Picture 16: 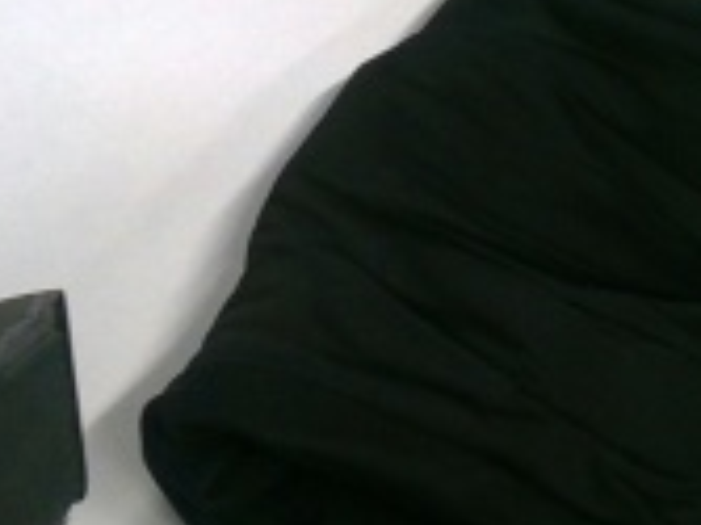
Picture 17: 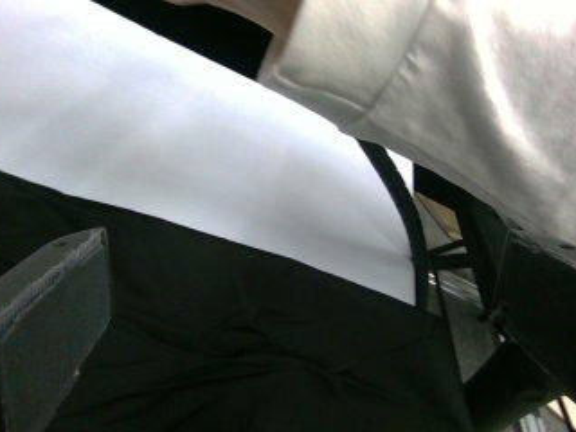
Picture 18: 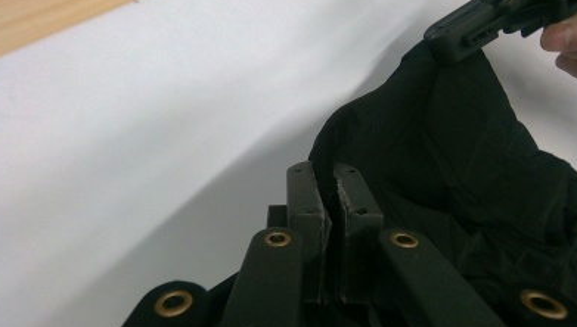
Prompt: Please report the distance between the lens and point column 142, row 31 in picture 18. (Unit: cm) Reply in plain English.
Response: 21.5 cm.

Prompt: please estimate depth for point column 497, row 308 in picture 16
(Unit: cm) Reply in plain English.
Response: About 17.9 cm.

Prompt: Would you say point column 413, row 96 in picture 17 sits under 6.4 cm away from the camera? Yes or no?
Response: No.

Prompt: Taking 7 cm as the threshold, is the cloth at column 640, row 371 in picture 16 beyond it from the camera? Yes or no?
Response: Yes.

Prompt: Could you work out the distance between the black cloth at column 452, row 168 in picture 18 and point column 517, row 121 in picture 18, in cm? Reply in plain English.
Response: I get 6.4 cm.

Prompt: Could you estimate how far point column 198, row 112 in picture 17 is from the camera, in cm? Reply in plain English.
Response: Approximately 27.6 cm.

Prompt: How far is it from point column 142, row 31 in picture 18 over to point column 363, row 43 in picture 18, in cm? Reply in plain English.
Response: approx 16.7 cm

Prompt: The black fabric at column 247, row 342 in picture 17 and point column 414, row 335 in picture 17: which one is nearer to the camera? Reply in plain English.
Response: I'd say the black fabric at column 247, row 342 in picture 17.

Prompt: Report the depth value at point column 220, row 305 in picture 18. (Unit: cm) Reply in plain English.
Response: Estimated at 6.1 cm.

